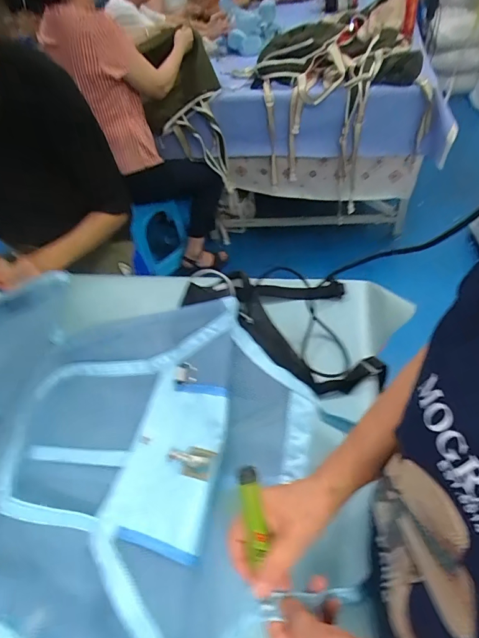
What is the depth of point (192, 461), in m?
0.472
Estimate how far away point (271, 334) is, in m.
0.578
